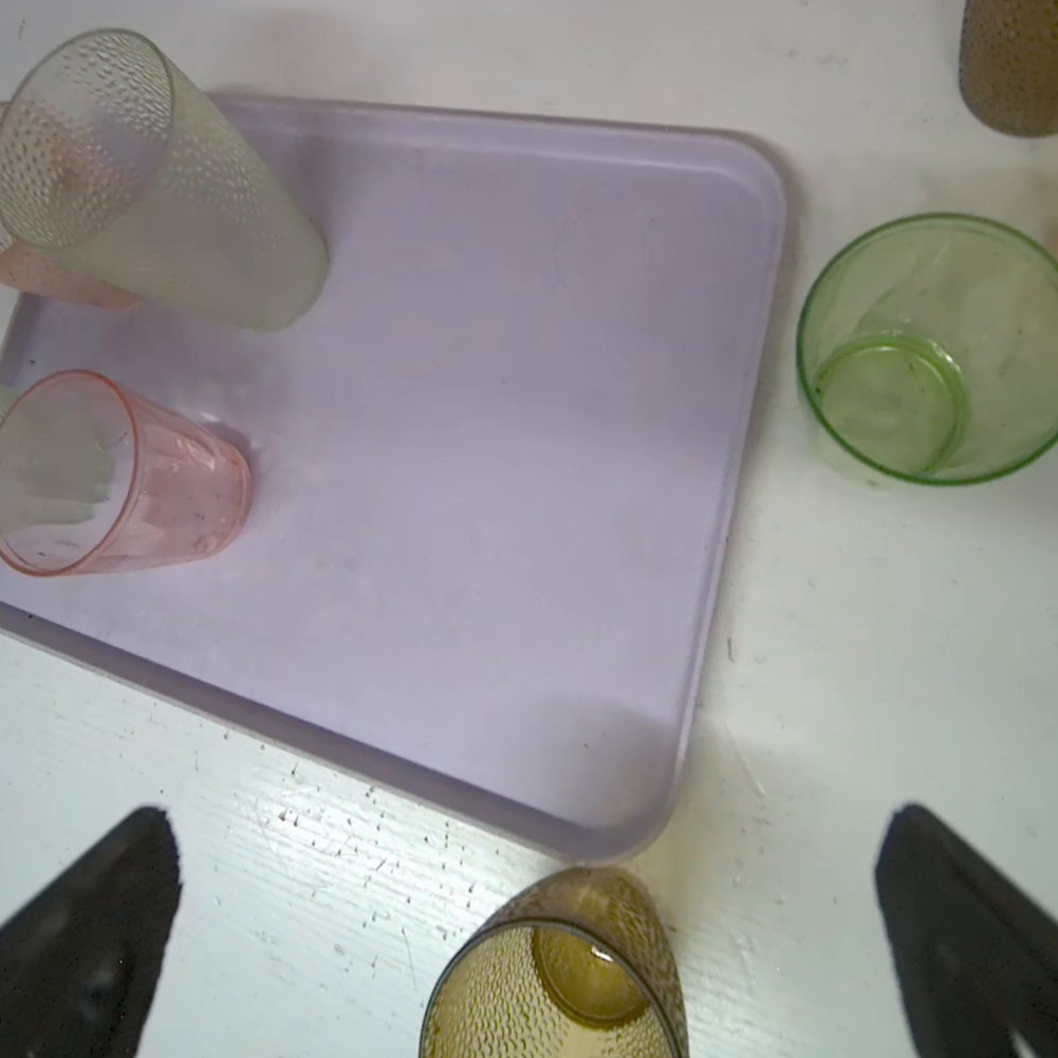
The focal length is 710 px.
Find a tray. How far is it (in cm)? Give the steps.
Position in the image: (445, 618)
Endpoints: (294, 747), (417, 110)
Size in the image = √((417 - 294)² + (747 - 110)²) = 649 px
Physical size ≈ 27.6 cm
Depth = focal length · physical size / size in the image = 710 · 27.6 / 649 = 30.2 cm
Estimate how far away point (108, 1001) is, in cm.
8.1
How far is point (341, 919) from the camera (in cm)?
28.7
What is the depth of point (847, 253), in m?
0.21
